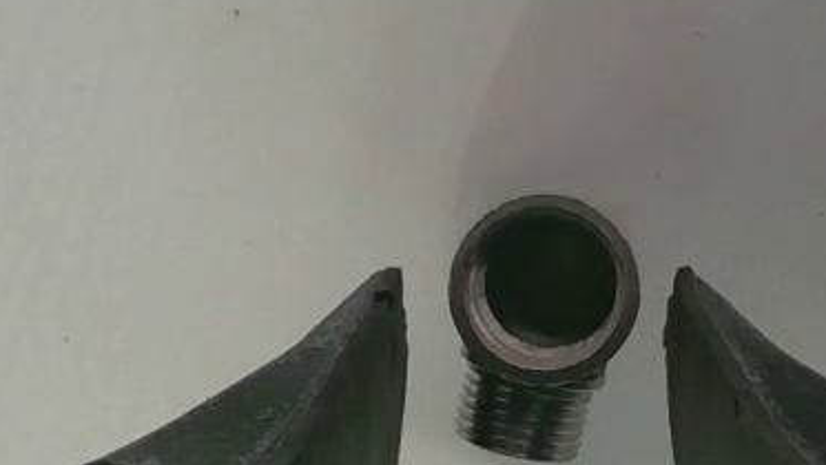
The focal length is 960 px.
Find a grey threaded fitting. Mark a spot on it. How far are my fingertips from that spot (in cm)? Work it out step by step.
Where the fingertips would meet: pixel (537, 292), depth ≈ 14.9 cm
Grey threaded fitting: pixel (545, 317), depth ≈ 13.5 cm
Forward = object depth - fingertip depth = 13.5 - 14.9 = -1.4 cm
Right of the fingertips ≈ 0.1 cm
Down from the fingertips ≈ 0.2 cm
Straight-line distance = √(forward² + right² + down²) = √((-1.4)² + 0.1² + 0.2²) = 1.4 cm
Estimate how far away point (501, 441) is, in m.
0.15
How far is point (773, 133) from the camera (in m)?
0.17
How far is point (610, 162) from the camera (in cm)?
17.2
